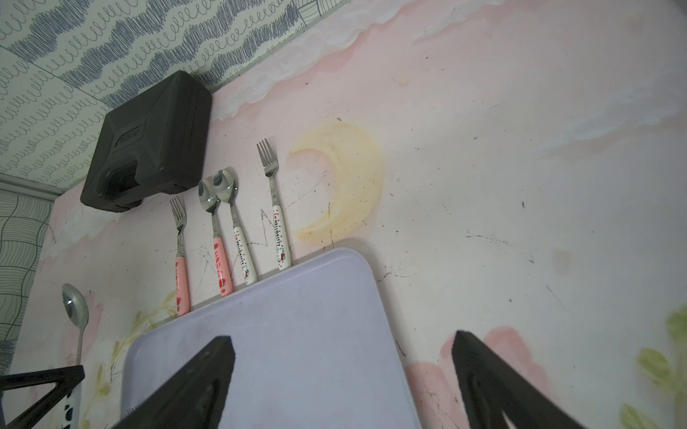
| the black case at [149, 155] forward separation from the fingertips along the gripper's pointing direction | 12 in. |
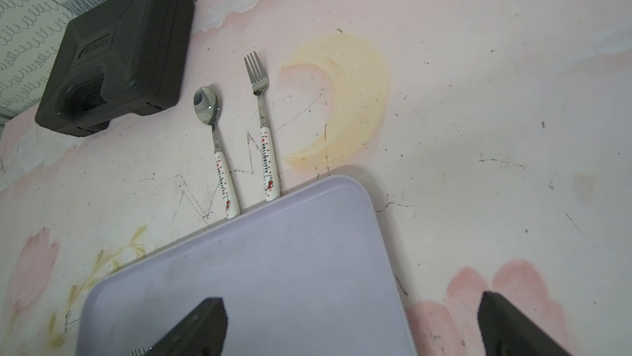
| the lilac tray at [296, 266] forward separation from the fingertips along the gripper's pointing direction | 5 in. |
